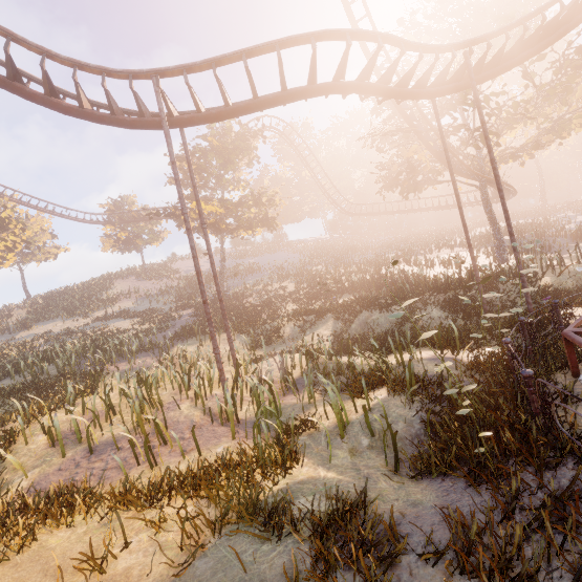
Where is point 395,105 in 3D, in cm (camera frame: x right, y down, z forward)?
(654, -1156, 2033)

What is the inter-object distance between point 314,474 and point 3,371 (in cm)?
2307

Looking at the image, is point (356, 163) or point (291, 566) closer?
point (291, 566)

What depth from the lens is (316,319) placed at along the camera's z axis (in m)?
19.1

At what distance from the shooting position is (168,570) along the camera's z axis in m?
4.01

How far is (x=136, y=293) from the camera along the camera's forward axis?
42550 millimetres

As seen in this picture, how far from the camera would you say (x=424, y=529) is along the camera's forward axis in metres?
3.63

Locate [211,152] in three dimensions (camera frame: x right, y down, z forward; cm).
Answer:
(-678, -1189, 2866)

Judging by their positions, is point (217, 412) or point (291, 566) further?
point (217, 412)

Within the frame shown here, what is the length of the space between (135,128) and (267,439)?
990 centimetres

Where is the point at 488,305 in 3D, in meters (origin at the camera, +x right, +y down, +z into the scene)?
(8.40, 0.61, 14.01)

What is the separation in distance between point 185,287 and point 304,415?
112ft

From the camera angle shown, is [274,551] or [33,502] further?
[33,502]

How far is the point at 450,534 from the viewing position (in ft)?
11.4

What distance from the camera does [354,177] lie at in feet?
233

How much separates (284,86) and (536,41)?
10.5m

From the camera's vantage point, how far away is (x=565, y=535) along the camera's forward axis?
2.97 meters

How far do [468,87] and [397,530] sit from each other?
1458cm

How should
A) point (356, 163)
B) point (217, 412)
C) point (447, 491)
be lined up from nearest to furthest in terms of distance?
1. point (447, 491)
2. point (217, 412)
3. point (356, 163)

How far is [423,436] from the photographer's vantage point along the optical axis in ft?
20.1

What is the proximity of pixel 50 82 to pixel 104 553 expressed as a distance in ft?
38.1

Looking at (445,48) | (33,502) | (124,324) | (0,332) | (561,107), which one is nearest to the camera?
(33,502)

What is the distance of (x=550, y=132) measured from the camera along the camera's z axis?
22.3 m
